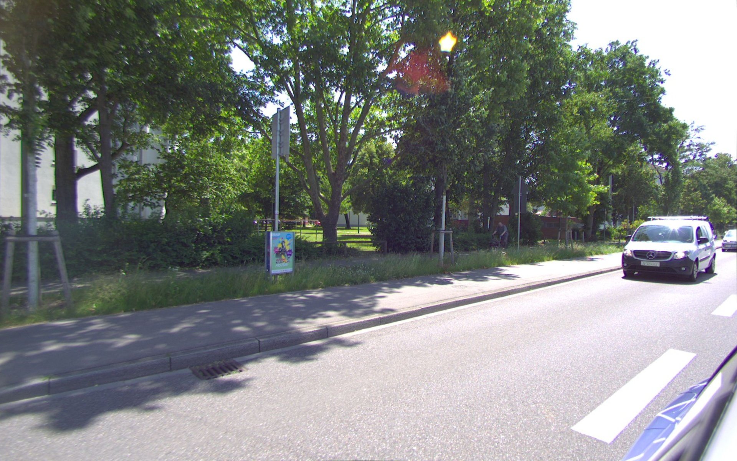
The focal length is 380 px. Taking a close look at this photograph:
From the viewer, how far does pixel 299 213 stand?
48588 mm

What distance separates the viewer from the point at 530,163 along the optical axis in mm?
24348

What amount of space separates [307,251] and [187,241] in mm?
4033

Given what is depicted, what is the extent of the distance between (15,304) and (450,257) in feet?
36.7

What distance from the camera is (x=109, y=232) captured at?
33.1ft

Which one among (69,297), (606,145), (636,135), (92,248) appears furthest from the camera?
(636,135)

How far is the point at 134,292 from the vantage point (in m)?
6.25

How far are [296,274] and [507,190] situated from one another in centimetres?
1748

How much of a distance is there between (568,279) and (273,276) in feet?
26.4

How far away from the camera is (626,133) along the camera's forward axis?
3158 cm

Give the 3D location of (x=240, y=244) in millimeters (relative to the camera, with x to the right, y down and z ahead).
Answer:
(-3807, 536, 11797)

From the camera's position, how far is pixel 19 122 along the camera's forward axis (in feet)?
31.6

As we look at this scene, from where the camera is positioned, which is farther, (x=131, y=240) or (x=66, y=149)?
(x=66, y=149)

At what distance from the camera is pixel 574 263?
46.7 feet

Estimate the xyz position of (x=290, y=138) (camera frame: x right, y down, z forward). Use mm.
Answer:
(-1575, -1804, 8143)

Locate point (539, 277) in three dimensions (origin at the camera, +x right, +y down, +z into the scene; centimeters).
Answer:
(478, 134, 1032)

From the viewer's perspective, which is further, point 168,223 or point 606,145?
point 606,145

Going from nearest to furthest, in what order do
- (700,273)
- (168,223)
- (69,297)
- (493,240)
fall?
(69,297) < (168,223) < (700,273) < (493,240)

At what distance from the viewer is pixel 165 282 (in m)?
6.72

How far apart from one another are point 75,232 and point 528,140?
85.4ft

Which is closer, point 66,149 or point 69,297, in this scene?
point 69,297

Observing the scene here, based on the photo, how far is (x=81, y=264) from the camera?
9.11 meters

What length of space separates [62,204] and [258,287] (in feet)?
67.0
